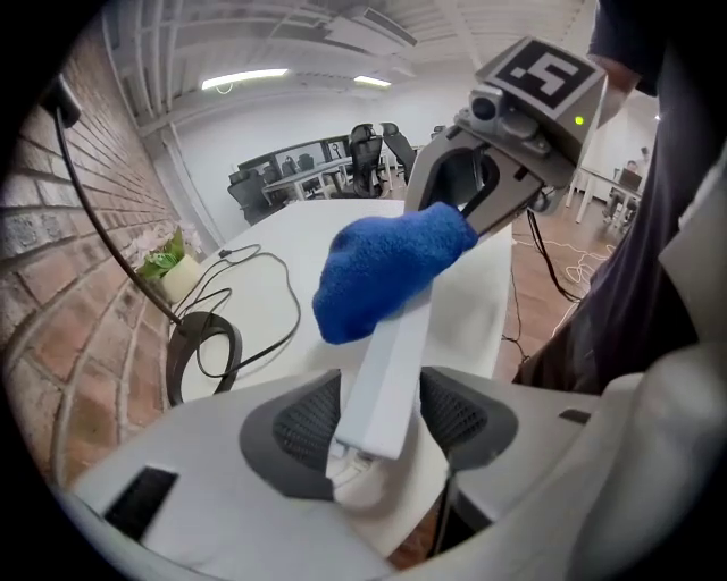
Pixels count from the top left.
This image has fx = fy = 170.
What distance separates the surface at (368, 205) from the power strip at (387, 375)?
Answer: about 45.1 cm
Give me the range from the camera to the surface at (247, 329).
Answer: about 19.3 cm
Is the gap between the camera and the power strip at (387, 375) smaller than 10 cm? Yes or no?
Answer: yes
